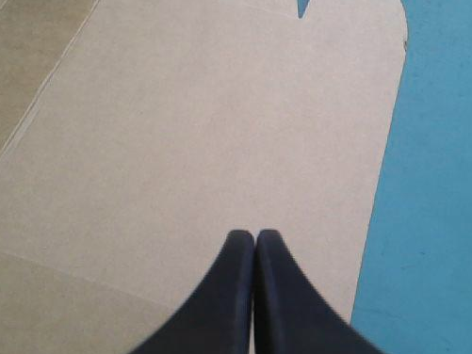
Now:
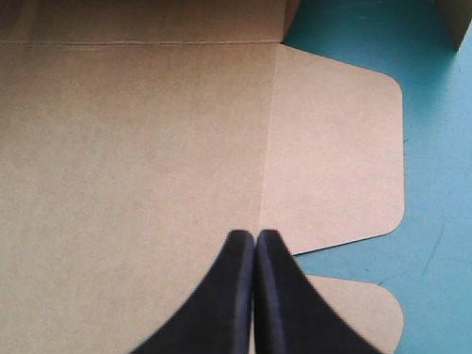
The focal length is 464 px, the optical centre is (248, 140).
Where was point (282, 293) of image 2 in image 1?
on the gripper
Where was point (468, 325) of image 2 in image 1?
out of view
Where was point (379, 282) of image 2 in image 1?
hidden
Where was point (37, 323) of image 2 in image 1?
out of view
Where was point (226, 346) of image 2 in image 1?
on the gripper
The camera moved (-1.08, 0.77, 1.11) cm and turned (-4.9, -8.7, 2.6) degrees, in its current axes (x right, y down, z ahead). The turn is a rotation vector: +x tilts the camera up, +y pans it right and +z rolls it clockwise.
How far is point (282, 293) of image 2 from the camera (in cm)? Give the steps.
Same point in image 1: it moves with the camera, so can't triangulate
Depth by eye ≈ 8.7 cm
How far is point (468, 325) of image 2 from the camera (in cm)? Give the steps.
Same point in image 1: out of view, so can't triangulate
Depth by eye ≈ 28.2 cm
